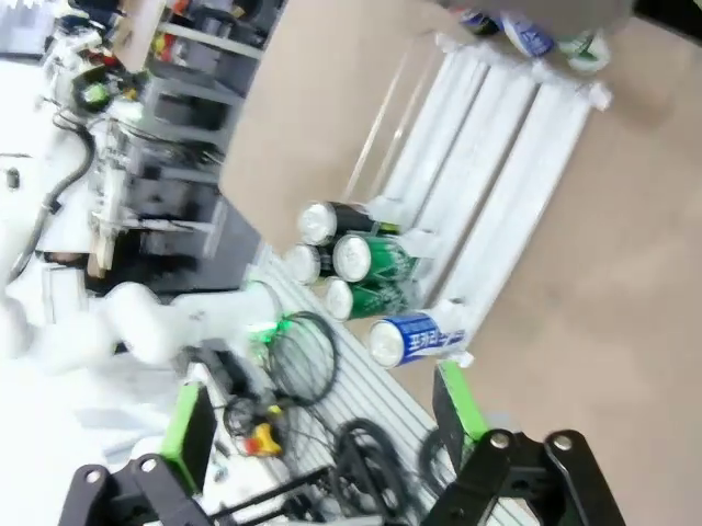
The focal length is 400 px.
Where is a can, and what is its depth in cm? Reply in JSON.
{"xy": [364, 258], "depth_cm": 42.9}
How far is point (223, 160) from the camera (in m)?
2.449
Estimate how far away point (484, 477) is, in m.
0.083
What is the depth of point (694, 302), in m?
0.301
